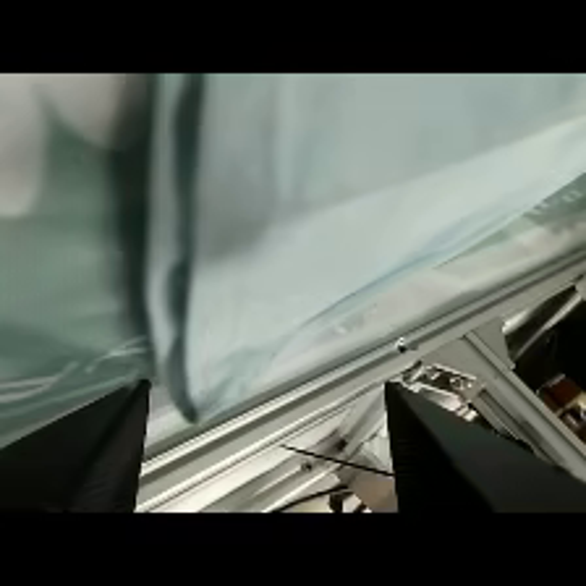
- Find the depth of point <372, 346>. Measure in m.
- Roughly 0.293 m from the viewpoint.
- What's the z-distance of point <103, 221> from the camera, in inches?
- Somewhere near 4.7 in.
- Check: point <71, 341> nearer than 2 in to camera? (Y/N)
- N
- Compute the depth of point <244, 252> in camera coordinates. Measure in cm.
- That's 15.6 cm.
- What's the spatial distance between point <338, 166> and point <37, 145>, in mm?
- Looks like 74 mm.
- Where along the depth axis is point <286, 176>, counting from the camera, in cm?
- I'd estimate 14.0 cm.
